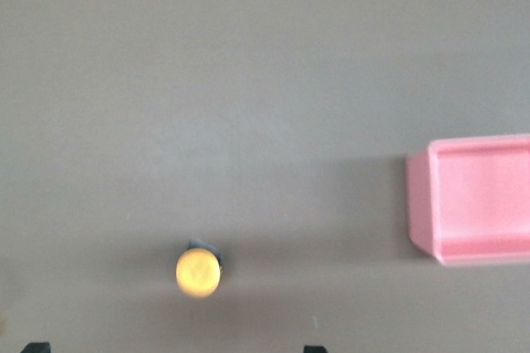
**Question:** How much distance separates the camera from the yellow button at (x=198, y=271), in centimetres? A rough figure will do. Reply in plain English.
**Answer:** Relative to the camera, the yellow button at (x=198, y=271) sits at a depth of 37 cm.

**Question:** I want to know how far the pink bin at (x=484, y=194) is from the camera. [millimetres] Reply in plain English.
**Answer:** The pink bin at (x=484, y=194) lies at roughly 450 mm from the camera.

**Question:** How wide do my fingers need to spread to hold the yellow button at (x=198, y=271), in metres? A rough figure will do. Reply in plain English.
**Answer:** In reality, the yellow button at (x=198, y=271) is 0.04 m wide.

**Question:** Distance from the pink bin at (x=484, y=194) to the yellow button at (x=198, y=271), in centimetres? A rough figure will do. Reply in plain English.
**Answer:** A string stretched from the yellow button at (x=198, y=271) to the pink bin at (x=484, y=194) would measure 32 cm.

